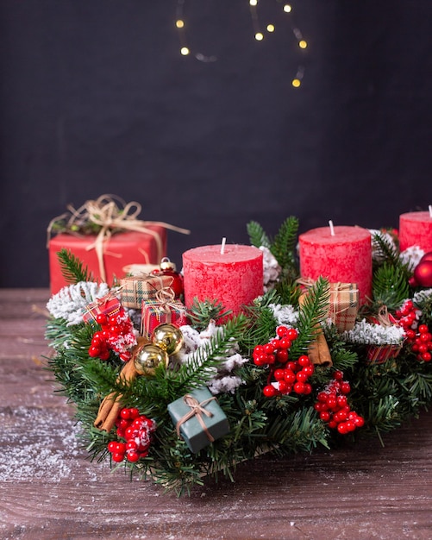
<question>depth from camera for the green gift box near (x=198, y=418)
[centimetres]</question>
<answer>67.0 centimeters</answer>
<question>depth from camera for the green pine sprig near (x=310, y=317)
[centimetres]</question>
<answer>72.2 centimeters</answer>
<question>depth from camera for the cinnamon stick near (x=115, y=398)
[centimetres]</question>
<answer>68.7 centimeters</answer>
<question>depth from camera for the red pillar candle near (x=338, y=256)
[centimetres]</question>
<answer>80.9 centimeters</answer>
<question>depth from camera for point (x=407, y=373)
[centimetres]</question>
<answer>80.3 centimeters</answer>
